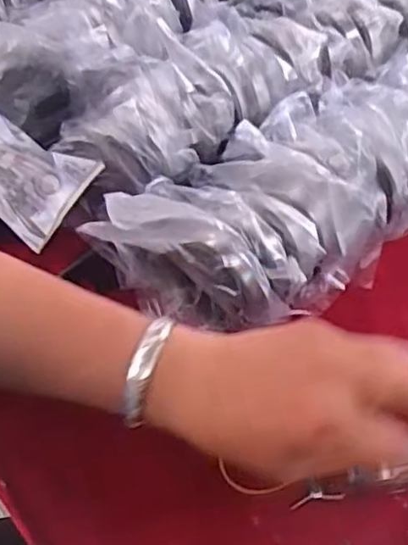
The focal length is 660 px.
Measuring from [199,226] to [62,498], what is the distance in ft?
0.60

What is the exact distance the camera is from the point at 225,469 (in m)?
0.40

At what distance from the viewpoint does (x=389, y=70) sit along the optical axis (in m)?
0.60

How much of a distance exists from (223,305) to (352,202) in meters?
0.10

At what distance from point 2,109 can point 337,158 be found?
25.5 centimetres

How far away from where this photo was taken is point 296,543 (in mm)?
380

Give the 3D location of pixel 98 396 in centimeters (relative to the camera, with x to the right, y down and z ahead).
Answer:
(-5.3, 6.3, 32.5)

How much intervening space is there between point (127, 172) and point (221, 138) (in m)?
0.09

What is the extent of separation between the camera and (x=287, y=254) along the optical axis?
1.457 ft

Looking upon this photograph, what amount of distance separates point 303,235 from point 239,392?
0.580 ft

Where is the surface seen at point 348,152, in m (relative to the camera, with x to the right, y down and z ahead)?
(0.103, -0.083, 0.479)

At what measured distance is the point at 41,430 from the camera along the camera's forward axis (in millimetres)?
405

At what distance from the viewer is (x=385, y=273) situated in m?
0.51

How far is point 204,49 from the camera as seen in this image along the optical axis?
56.7 centimetres

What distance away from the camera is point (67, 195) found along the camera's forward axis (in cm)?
48.4

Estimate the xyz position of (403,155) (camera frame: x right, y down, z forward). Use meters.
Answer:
(0.146, -0.084, 0.493)

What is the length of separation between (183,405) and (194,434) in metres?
0.02

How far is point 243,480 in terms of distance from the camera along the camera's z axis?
0.40m
